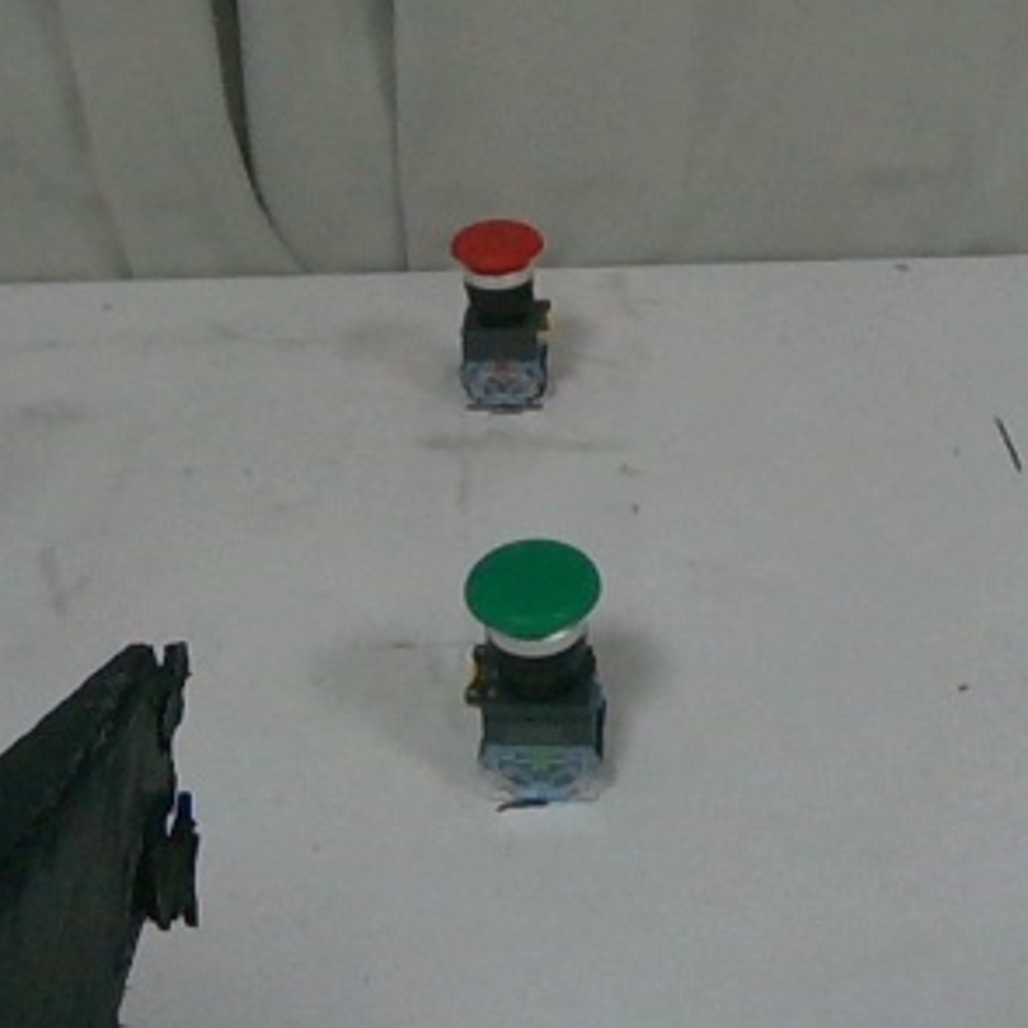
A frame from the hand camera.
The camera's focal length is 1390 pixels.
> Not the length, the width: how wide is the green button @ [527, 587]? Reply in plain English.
It measures about 3.7 centimeters.
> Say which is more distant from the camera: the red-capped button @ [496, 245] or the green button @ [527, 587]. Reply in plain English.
The red-capped button is the more distant one.
